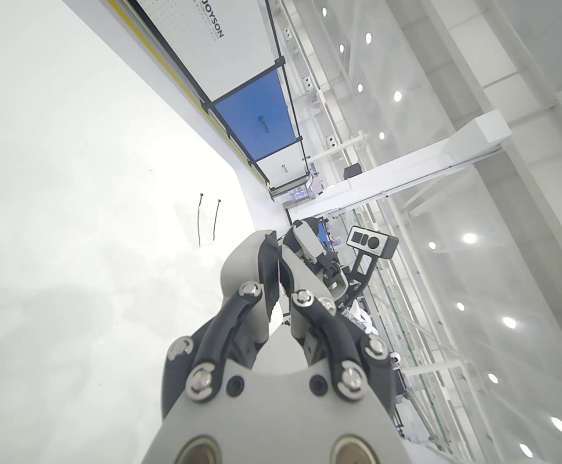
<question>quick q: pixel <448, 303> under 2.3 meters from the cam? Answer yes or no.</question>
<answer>no</answer>
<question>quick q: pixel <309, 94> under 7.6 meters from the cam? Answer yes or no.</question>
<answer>yes</answer>
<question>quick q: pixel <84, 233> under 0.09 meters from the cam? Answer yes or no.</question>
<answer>no</answer>
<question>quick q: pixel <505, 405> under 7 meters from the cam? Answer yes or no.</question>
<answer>yes</answer>
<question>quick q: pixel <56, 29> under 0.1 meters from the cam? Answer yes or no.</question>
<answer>no</answer>
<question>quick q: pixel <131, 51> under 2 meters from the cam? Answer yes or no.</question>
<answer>yes</answer>
